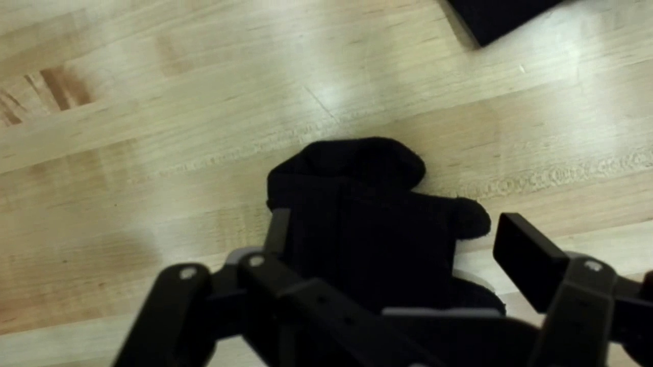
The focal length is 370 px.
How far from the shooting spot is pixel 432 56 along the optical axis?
0.195 metres

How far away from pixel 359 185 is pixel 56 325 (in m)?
0.230

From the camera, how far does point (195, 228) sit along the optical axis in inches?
9.01

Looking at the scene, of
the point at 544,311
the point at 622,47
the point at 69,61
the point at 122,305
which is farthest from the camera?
the point at 122,305

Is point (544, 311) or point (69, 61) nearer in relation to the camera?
point (544, 311)

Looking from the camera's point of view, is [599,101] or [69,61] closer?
[599,101]

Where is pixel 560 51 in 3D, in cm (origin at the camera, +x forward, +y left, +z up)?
(18.7, -11.6, 6.6)

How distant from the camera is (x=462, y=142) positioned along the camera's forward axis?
0.655 ft

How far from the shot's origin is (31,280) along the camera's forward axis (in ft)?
0.825

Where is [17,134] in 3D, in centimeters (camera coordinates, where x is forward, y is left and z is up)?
(23.6, 19.4, 3.1)

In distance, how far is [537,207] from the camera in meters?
0.199

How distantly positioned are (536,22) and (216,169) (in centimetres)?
18.8

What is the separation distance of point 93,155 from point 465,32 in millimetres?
226

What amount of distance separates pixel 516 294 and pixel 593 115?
102 millimetres

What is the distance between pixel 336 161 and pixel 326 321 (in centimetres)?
12.2

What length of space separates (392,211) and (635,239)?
12.7cm

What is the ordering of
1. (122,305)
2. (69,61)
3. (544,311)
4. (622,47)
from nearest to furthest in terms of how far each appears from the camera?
(544,311), (622,47), (69,61), (122,305)

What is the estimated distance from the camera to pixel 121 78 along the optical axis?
0.724ft

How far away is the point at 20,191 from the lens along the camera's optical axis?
0.242 m

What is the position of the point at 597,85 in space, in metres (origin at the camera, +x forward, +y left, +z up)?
(0.187, -0.135, 0.049)

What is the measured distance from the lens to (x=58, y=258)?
0.246 metres

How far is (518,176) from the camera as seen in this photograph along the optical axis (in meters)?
0.198

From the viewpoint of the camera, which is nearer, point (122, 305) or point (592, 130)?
point (592, 130)
